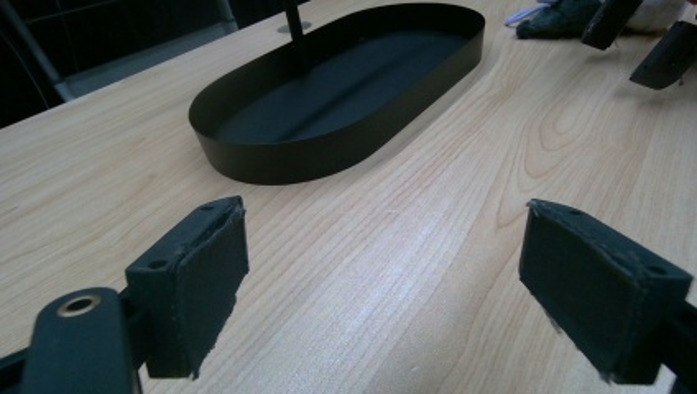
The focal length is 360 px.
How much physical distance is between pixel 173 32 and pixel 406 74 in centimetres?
152.8

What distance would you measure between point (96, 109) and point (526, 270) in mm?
427

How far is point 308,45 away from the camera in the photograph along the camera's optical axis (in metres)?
0.363

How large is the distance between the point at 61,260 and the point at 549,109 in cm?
32.7

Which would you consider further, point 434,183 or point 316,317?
point 434,183

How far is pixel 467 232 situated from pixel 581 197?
0.212 feet

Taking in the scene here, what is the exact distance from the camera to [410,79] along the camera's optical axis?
1.039 feet

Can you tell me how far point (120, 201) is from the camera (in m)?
0.237

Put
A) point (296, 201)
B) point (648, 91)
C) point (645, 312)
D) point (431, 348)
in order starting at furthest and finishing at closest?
point (648, 91) → point (296, 201) → point (431, 348) → point (645, 312)

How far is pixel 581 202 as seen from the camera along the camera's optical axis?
0.183 meters

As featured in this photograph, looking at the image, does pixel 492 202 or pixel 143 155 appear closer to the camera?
pixel 492 202

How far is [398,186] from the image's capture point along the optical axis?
0.211 m

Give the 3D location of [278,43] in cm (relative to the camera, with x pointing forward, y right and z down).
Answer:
(45.0, -8.9, -19.5)

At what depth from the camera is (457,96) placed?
11.22 inches

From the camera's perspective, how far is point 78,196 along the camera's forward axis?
0.249m

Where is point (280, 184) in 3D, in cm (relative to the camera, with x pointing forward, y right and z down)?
(22.7, -4.3, -0.8)

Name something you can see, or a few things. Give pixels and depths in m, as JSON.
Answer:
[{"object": "plush", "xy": [559, 15], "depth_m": 0.330}, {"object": "tray", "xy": [329, 156], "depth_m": 0.221}]

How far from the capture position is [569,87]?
0.892 feet
